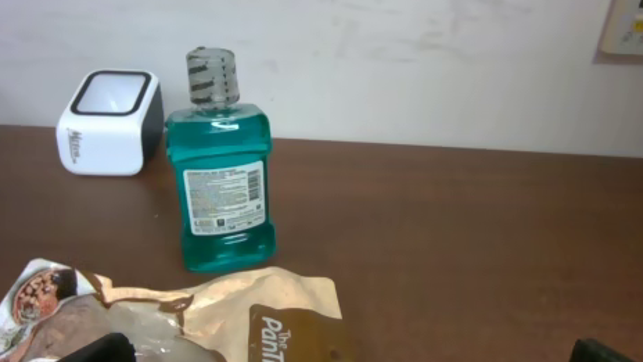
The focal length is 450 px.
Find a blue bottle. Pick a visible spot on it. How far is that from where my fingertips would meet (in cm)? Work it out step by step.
Where the fingertips would meet: pixel (348, 359), depth ≈ 9.5 cm
Blue bottle: pixel (219, 142), depth ≈ 31.9 cm
Forward = object depth - fingertip depth = 31.9 - 9.5 = 22.4 cm
Right of the fingertips ≈ -9.2 cm
Down from the fingertips ≈ -7.2 cm
Straight-line distance = √(forward² + right² + down²) = √(22.4² + (-9.2)² + (-7.2)²) = 25.3 cm
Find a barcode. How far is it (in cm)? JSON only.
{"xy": [257, 172], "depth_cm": 34.5}
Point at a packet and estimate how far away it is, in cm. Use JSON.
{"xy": [244, 348], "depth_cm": 27.1}
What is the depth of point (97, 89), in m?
0.52
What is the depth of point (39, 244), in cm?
39.3
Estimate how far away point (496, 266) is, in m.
0.40
